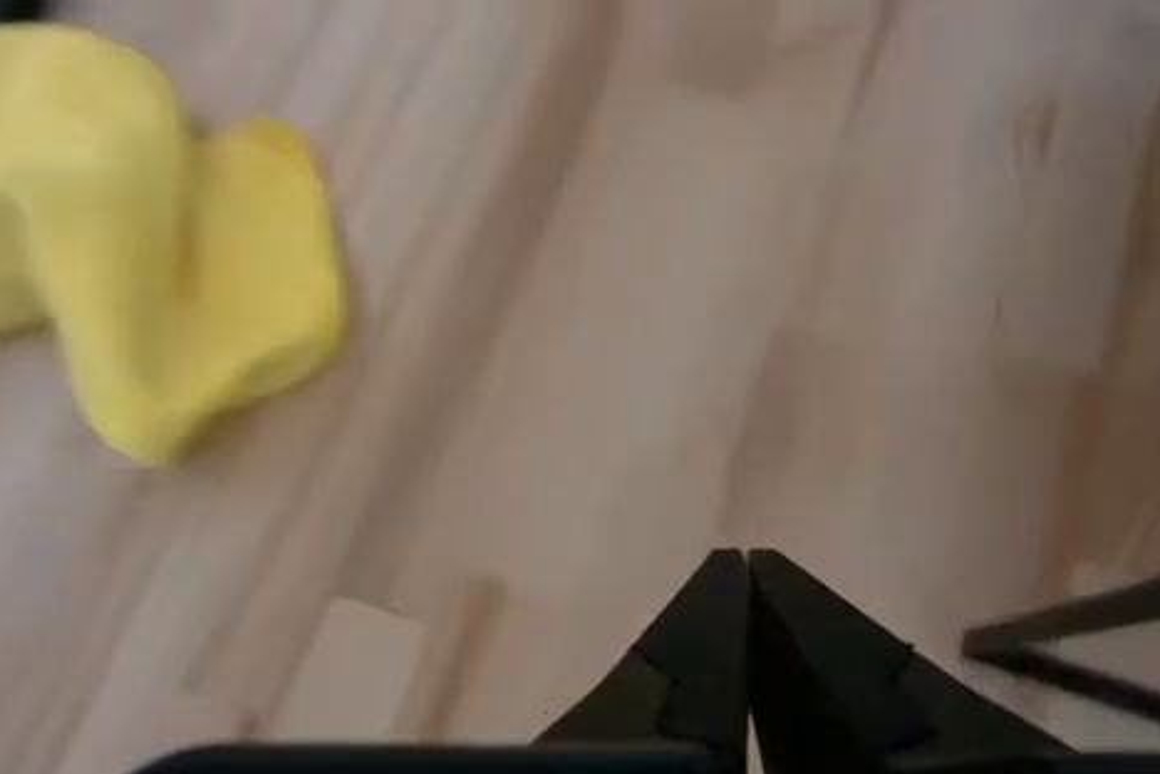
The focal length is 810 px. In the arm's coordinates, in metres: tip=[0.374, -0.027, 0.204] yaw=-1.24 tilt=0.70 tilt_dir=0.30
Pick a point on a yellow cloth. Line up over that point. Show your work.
Yellow cloth: pixel (80, 222)
Spot straight below the gripper: (690, 696)
Error right in the image: about -0.226 m
Error up in the image: about 0.162 m
Image right, in the arm's axes = (cos(yaw), sin(yaw)) = (cos(-1.24), sin(-1.24)) = (0.325, -0.946)
Image up, in the arm's axes = (-sin(yaw), cos(yaw)) = (0.946, 0.325)
Move = error right * image right + error up * image up = -0.226 * (0.325, -0.946) + 0.162 * (0.946, 0.325) = (0.080, 0.266) m
Target = tip + move = (0.374, -0.027) + (0.080, 0.266) = (0.454, 0.239) m
Length of the move = sqrt(0.080^2 + 0.266^2) = 0.278 m
Already lined up (within 0.02 m)? 0.278 >= 0.02, so no
